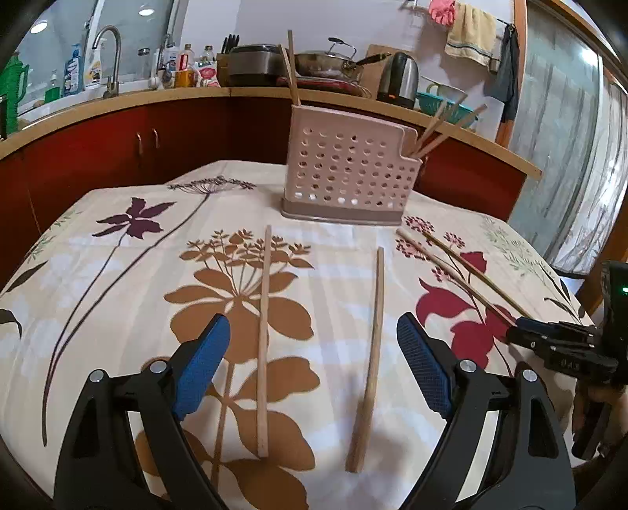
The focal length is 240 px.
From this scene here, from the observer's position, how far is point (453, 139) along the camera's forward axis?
21.84 inches

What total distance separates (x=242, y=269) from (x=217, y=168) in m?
0.39

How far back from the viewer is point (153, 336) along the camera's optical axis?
147 millimetres

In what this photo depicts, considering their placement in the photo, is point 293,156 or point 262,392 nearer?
point 262,392

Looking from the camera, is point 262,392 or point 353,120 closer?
point 262,392

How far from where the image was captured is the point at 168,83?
0.80 metres

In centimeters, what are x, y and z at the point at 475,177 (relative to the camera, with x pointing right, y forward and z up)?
(48.0, 58.3, 22.7)

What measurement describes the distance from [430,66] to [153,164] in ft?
4.17

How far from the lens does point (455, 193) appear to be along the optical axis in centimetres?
63.9

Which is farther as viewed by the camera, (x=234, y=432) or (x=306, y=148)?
(x=306, y=148)

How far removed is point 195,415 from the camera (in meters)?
0.11

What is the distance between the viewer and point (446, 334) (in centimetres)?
19.4

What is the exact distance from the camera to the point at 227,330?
111 mm

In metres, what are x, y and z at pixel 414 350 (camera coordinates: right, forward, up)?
(0.044, 0.094, -0.042)

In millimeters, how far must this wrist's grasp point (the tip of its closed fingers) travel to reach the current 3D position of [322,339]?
57

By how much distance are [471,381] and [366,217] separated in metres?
0.29

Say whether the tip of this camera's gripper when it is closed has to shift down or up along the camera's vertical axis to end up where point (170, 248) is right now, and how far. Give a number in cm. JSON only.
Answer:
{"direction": "up", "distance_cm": 4.1}

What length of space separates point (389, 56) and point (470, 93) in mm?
552

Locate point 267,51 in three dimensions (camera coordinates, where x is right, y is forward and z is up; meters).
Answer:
(-0.202, 0.746, 0.861)

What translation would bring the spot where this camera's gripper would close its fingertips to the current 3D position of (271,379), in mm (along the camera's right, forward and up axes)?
(-29, 14, -49)

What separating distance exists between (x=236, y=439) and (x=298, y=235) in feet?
0.74

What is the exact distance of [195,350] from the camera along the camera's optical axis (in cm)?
8.1

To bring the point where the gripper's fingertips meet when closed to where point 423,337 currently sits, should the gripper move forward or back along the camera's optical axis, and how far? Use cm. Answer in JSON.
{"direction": "back", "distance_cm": 4.1}

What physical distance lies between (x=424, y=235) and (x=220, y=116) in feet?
2.78

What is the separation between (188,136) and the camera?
26.78 inches

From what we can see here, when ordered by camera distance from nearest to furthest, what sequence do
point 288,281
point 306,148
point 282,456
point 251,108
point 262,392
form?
1. point 282,456
2. point 262,392
3. point 288,281
4. point 306,148
5. point 251,108

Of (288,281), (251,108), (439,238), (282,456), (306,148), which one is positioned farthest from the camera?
(251,108)
